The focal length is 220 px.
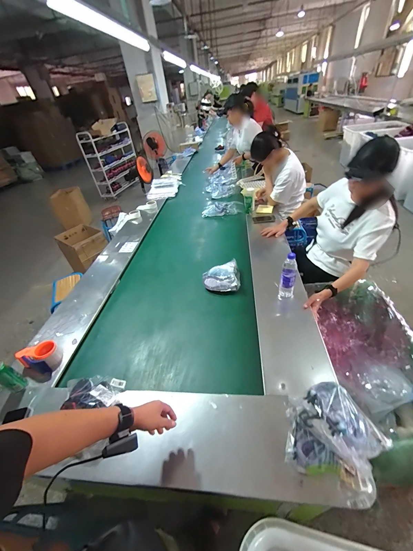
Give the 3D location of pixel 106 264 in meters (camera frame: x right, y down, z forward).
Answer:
(-0.656, -0.069, 1.465)

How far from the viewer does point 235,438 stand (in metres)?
0.678

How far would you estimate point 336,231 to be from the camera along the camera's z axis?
1.221m

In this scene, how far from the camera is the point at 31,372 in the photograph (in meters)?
0.912

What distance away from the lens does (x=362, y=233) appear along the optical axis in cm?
106.8

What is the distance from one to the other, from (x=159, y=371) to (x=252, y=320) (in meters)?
0.444

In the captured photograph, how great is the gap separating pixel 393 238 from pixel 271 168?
111.4cm

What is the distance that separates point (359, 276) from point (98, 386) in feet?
3.838

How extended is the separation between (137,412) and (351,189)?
1.196 meters

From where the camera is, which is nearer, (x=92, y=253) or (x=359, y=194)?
(x=359, y=194)

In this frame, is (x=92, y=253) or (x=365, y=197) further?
(x=92, y=253)

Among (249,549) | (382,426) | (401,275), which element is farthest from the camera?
(401,275)

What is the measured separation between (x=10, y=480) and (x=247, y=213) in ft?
6.015

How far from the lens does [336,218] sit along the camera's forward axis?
121.0 cm

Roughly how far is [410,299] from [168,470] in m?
2.177

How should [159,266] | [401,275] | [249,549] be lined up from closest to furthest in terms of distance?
[249,549] < [159,266] < [401,275]

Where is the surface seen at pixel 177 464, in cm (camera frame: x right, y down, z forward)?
(-9.4, 60.2, 71.5)

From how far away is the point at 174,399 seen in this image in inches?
29.94

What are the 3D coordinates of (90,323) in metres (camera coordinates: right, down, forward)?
(-0.568, 0.237, 1.099)

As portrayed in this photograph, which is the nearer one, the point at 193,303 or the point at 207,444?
the point at 207,444

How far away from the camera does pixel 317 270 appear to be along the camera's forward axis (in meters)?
1.347

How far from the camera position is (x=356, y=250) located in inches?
42.65

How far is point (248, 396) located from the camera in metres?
0.753
